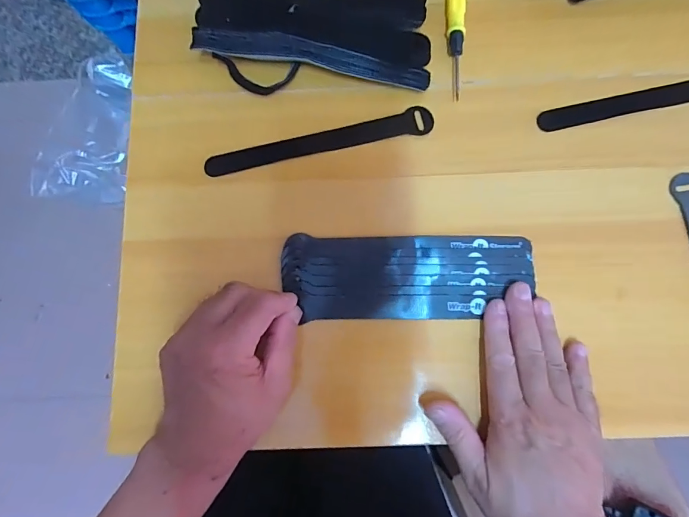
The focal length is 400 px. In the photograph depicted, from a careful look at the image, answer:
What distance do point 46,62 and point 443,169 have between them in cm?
104.4

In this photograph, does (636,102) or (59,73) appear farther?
(59,73)

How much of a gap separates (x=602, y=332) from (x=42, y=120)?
45.85 inches

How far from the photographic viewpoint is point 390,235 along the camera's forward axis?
33.2cm

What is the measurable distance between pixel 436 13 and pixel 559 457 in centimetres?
36.6

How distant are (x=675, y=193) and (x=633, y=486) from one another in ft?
1.46

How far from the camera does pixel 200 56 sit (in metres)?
0.36

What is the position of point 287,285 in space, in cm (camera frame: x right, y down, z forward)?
(-4.6, 2.1, 32.4)

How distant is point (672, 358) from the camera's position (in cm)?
31.3

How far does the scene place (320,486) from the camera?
1.439 ft

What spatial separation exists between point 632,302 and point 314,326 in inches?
15.04

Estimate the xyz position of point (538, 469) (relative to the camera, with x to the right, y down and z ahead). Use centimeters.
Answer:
(12.8, 13.9, 26.8)

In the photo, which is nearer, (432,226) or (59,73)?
(432,226)

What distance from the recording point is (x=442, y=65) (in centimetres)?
34.5

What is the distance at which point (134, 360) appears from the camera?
0.33 meters

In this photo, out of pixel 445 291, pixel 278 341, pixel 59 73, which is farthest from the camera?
pixel 59 73

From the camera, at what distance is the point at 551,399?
0.931 ft

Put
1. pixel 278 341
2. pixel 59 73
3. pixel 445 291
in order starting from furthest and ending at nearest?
1. pixel 59 73
2. pixel 445 291
3. pixel 278 341

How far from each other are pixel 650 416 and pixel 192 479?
0.34m

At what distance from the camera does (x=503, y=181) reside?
1.109ft

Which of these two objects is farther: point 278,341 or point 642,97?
point 642,97

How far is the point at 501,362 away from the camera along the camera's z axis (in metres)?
0.30

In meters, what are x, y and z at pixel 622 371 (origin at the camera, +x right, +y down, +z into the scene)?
(0.218, 0.088, 0.313)
